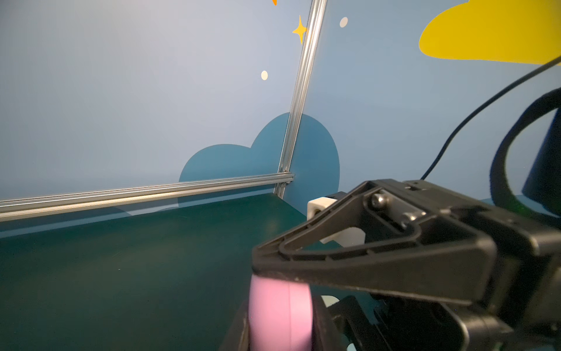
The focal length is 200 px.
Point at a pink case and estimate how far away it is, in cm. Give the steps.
Position in the image: (281, 313)
Opposite edges: (248, 312), (312, 312)
Apparent span = 312 - 248 = 64 px
Real span ≈ 2.6 cm
Depth = focal length * real span / apparent span = 200 * 2.6 / 64 = 8.1 cm
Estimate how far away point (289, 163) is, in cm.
80.8
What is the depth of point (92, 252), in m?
0.410
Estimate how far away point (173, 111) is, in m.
0.508
